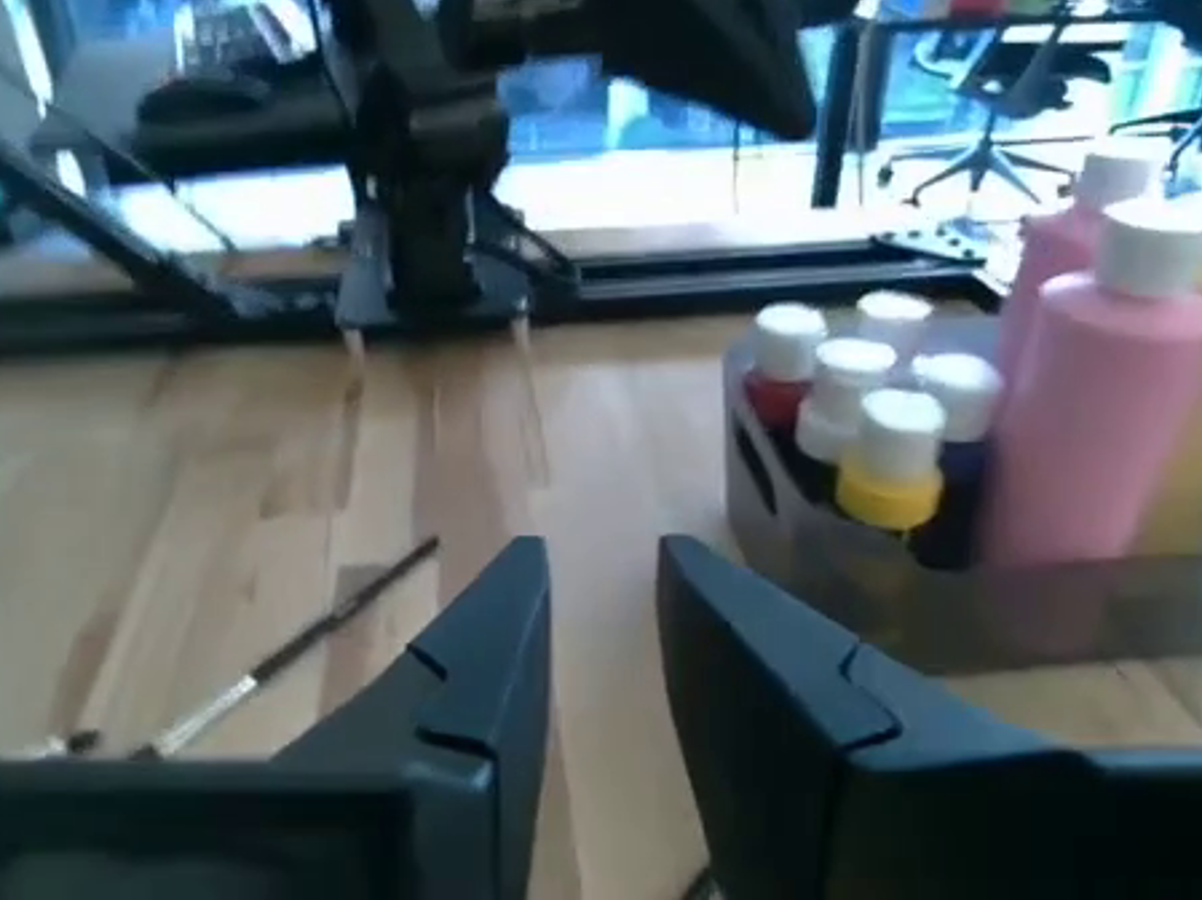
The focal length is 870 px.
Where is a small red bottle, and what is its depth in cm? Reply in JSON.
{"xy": [788, 322], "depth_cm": 34.5}
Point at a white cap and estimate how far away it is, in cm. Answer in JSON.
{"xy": [1155, 245], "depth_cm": 24.8}
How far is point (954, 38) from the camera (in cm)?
286.6
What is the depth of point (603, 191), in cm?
323.5
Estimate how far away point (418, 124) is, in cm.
49.2
